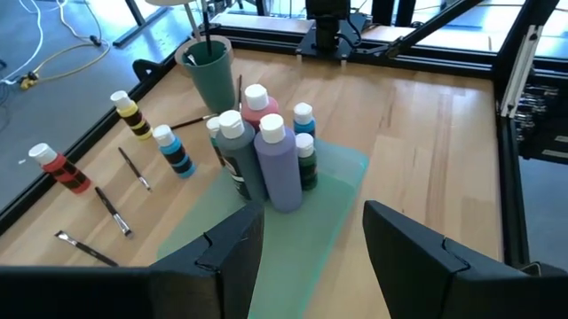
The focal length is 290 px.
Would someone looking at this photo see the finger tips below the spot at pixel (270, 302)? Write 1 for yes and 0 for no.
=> 0.
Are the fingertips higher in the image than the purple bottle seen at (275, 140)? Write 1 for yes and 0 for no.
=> 0.
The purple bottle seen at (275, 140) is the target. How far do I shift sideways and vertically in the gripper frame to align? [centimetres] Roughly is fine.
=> In the end effector's frame, pointing the fingers straight at the purple bottle seen at (275, 140) calls for a shift of 2 cm left and 3 cm down.
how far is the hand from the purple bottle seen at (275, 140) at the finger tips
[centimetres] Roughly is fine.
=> The purple bottle seen at (275, 140) lies roughly 22 cm from the fingertips.
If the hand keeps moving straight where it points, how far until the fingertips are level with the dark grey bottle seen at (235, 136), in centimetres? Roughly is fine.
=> The remaining forward travel before the fingers are even with the dark grey bottle seen at (235, 136) is 23 cm.
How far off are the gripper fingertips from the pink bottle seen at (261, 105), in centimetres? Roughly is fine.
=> Right now, the pink bottle seen at (261, 105) is 27 cm from the gripper tips.
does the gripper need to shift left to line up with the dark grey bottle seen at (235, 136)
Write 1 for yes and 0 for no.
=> 1
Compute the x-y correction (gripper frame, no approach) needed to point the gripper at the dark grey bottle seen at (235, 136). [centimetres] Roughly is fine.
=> The in-plane displacement from the gripper axis to the dark grey bottle seen at (235, 136) amounts to 7 cm left and 3 cm down.
